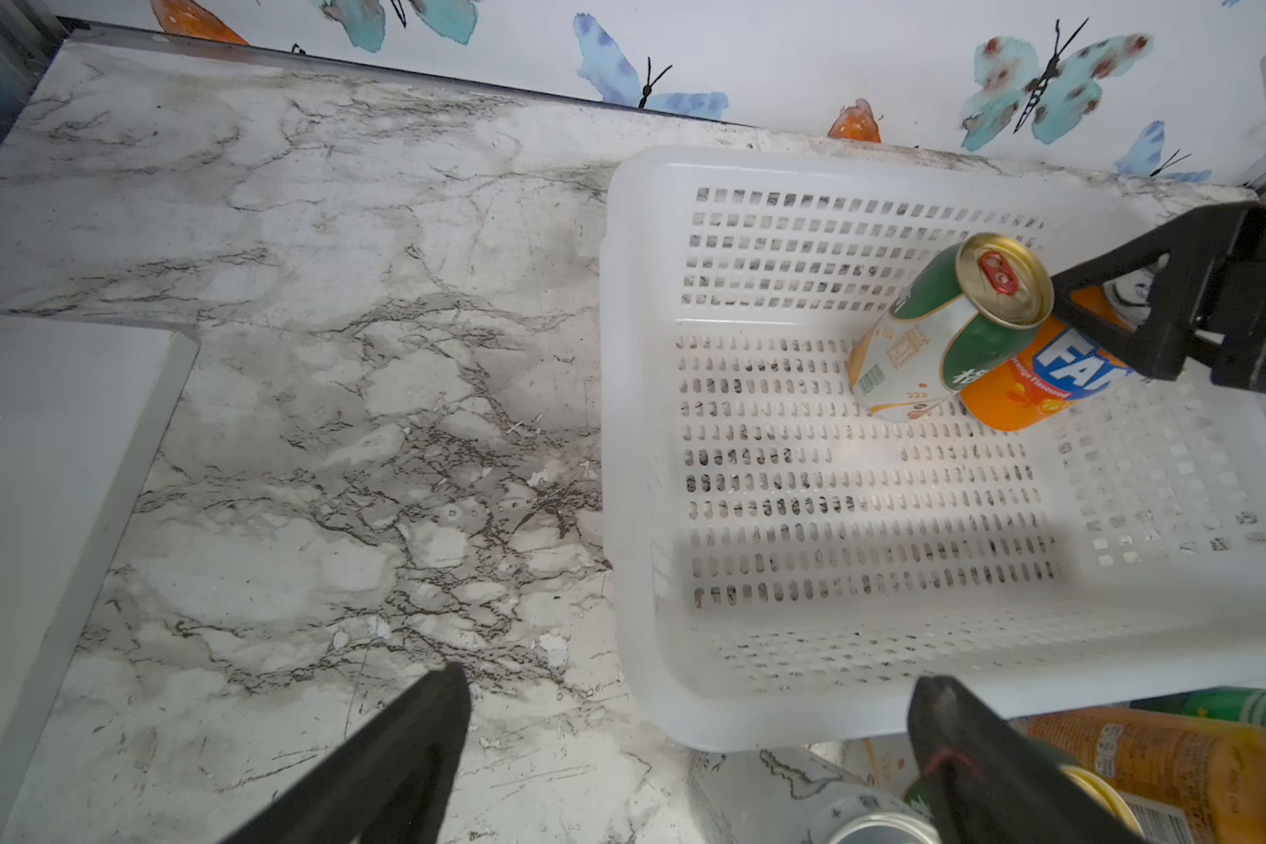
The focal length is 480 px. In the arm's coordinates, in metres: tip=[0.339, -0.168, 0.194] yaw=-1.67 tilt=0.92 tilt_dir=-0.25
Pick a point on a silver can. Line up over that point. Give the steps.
Silver can: at (774, 795)
Going straight down, the gripper lands at: (647, 683)
Gap right in the picture ≈ 0.042 m
Gap up in the picture ≈ -0.031 m
Picture right, in the arm's axes = (cos(yaw), sin(yaw)) = (cos(-1.67), sin(-1.67)) = (-0.099, -0.995)
Picture up, in the arm's axes = (-sin(yaw), cos(yaw)) = (0.995, -0.099)
Move = gap right × picture right + gap up × picture up = 0.042 × (-0.099, -0.995) + (-0.031) × (0.995, -0.099) = (-0.035, -0.039) m
Goal = tip + move = (0.339, -0.168) + (-0.035, -0.039) = (0.304, -0.207) m
Distance to move = √((-0.035)² + (-0.039)²) = 0.052 m
Lined up to begin with (within 0.02 m)? 0.052 ≥ 0.02, so no
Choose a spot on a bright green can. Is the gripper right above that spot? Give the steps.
Bright green can: at (963, 320)
Going straight down, the gripper lands at: (647, 683)
Gap right in the picture ≈ 0.151 m
Gap up in the picture ≈ 0.150 m
Picture right, in the arm's axes = (cos(yaw), sin(yaw)) = (cos(-1.67), sin(-1.67)) = (-0.099, -0.995)
Picture up, in the arm's axes = (-sin(yaw), cos(yaw)) = (0.995, -0.099)
Move = gap right × picture right + gap up × picture up = 0.151 × (-0.099, -0.995) + 0.150 × (0.995, -0.099) = (0.134, -0.165) m
Goal = tip + move = (0.339, -0.168) + (0.134, -0.165) = (0.473, -0.333) m
Distance to move = √(0.134² + (-0.165)²) = 0.213 m
Lined up (within 0.02 m)? 0.213 ≥ 0.02, so no
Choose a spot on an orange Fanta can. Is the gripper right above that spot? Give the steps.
Orange Fanta can: at (1063, 367)
Going straight down, the gripper lands at: (647, 683)
Gap right in the picture ≈ 0.230 m
Gap up in the picture ≈ 0.145 m
Picture right, in the arm's axes = (cos(yaw), sin(yaw)) = (cos(-1.67), sin(-1.67)) = (-0.099, -0.995)
Picture up, in the arm's axes = (-sin(yaw), cos(yaw)) = (0.995, -0.099)
Move = gap right × picture right + gap up × picture up = 0.230 × (-0.099, -0.995) + 0.145 × (0.995, -0.099) = (0.122, -0.243) m
Goal = tip + move = (0.339, -0.168) + (0.122, -0.243) = (0.461, -0.411) m
Distance to move = √(0.122² + (-0.243)²) = 0.272 m
Lined up (within 0.02 m)? 0.272 ≥ 0.02, so no
